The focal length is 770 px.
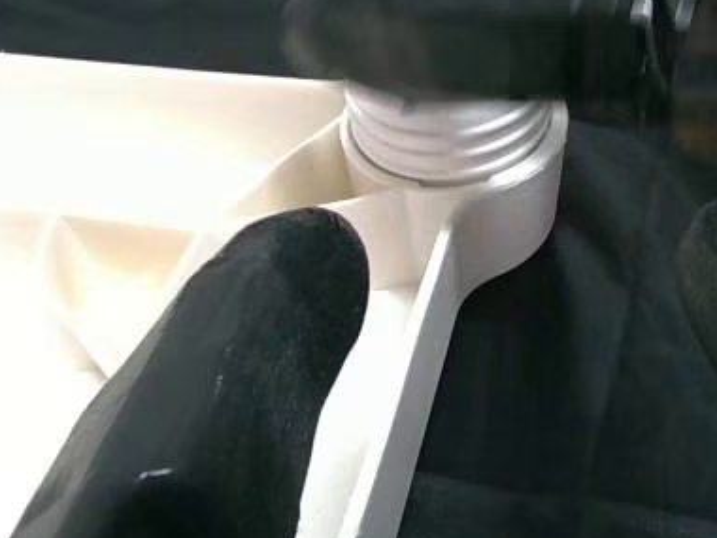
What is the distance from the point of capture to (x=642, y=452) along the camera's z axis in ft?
0.53

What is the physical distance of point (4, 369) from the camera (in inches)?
7.99

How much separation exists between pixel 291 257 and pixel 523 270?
0.13 m

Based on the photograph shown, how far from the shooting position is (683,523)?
0.15 metres

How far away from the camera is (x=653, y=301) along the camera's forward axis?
0.19m

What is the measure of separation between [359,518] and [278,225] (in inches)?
2.24

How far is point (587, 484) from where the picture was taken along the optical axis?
0.16 meters

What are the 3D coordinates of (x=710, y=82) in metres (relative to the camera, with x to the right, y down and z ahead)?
(0.052, -0.027, 0.104)

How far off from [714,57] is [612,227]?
4.07 inches

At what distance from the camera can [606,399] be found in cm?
17.3

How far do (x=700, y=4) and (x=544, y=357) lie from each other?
0.10 meters

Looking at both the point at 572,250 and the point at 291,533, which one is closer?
the point at 291,533

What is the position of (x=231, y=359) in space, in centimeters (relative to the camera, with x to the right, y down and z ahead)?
(-1.1, 0.8, 6.8)

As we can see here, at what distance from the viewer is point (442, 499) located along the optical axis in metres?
0.16

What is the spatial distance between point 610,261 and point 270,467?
151mm

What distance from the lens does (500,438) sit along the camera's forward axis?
0.17m

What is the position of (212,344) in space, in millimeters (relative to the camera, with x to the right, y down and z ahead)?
(-13, 7, 69)

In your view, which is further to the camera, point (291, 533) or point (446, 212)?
point (446, 212)

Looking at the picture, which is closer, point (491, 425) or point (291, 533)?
point (291, 533)

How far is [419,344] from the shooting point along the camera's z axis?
155 mm
